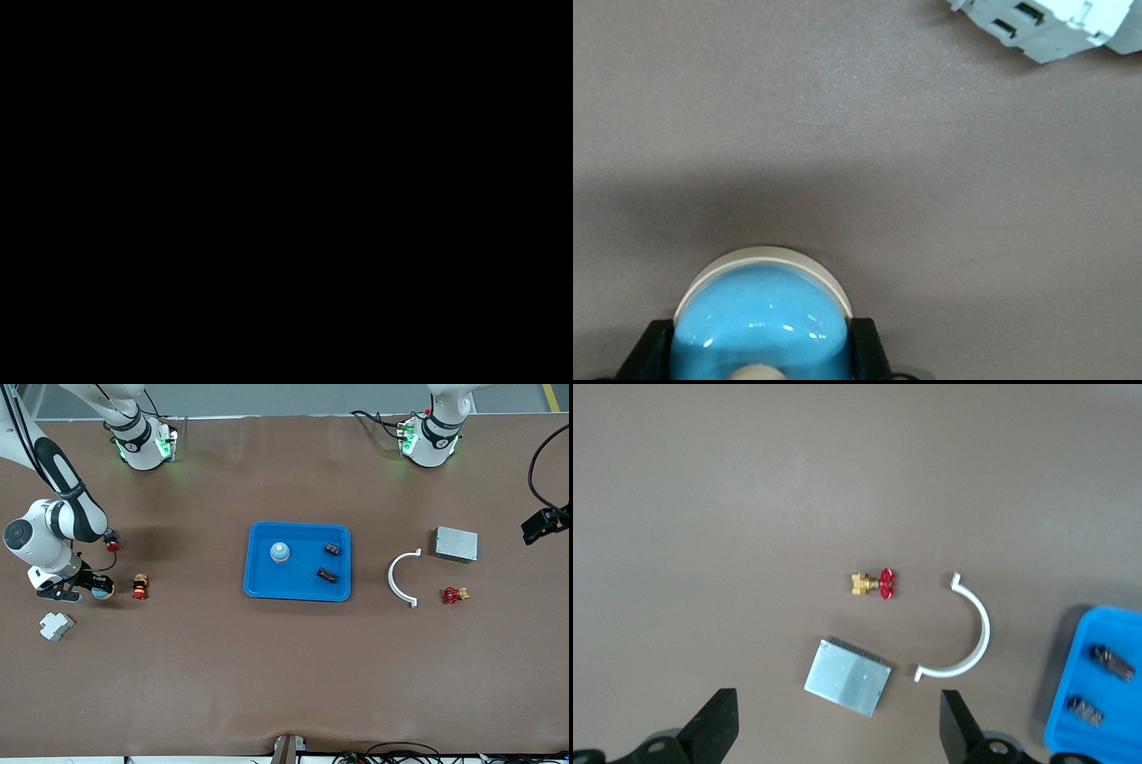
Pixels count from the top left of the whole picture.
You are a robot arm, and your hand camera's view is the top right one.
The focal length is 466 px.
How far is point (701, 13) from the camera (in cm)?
15.9
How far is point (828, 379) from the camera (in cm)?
13.3
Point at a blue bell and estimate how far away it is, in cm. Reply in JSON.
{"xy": [760, 367], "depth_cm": 12.5}
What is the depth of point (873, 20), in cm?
15.8
